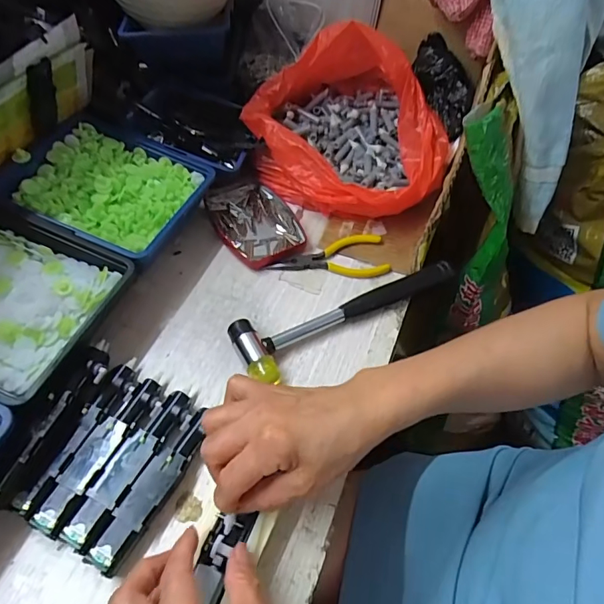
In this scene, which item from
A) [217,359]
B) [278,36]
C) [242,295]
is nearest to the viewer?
[217,359]

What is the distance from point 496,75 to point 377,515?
0.450 metres

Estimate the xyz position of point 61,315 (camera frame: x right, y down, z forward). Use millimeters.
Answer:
(-195, 11, 371)

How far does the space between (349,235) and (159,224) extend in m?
0.198

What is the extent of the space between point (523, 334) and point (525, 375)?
3.0cm

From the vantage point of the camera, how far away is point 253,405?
293 millimetres

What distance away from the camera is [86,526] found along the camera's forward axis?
302 millimetres

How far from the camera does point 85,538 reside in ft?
0.980

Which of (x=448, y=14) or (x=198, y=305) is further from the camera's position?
(x=448, y=14)

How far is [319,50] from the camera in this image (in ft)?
1.736

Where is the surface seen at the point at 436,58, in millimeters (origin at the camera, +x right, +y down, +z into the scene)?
(166, -300, 554)

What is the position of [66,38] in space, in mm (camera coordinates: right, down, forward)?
(-211, -235, 402)

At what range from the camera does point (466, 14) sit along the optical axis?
1.584 ft

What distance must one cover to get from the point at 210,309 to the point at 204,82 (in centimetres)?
28.5

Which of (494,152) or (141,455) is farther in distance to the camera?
(494,152)

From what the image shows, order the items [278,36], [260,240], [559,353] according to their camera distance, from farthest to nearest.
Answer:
[278,36], [260,240], [559,353]

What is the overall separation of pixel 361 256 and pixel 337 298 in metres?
0.068

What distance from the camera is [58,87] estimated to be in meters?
0.440

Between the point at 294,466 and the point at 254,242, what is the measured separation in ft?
0.904

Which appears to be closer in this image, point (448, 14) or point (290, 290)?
point (290, 290)

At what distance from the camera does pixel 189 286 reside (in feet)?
1.485

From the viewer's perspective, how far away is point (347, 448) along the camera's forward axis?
27.6cm

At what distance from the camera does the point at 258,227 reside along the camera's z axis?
504mm
